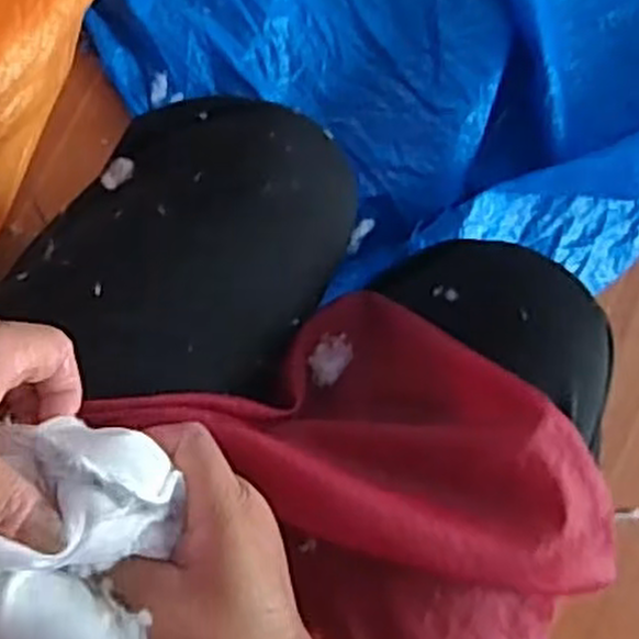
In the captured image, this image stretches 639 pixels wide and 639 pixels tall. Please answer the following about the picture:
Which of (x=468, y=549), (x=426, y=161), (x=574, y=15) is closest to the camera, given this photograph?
(x=468, y=549)

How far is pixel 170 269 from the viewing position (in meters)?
0.41

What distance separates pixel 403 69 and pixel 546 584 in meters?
0.51

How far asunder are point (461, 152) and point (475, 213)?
93mm

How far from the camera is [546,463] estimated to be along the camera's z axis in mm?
421

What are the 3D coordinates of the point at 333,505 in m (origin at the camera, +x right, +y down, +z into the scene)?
(0.004, 0.080, 0.395)

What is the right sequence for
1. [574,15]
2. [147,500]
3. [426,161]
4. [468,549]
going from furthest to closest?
[574,15] → [426,161] → [468,549] → [147,500]

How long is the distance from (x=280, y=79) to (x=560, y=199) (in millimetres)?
269

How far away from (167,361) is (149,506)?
0.09 metres

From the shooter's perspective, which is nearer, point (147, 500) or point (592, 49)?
point (147, 500)

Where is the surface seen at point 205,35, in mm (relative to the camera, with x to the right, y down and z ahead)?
(-102, -254, 740)

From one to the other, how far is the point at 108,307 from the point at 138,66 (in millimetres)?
412

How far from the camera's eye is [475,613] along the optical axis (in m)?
0.44

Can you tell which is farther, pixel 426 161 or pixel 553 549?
pixel 426 161

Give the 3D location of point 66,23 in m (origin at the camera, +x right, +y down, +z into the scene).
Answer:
(-0.182, -0.214, 0.585)

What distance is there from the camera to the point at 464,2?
794 millimetres

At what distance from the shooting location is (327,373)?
1.531 feet

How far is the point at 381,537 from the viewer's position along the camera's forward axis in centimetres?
39.8

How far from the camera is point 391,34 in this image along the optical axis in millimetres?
793

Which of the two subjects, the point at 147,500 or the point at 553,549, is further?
the point at 553,549

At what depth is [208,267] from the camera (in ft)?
1.36

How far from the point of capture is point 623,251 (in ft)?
2.70

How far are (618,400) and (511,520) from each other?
1.639 feet
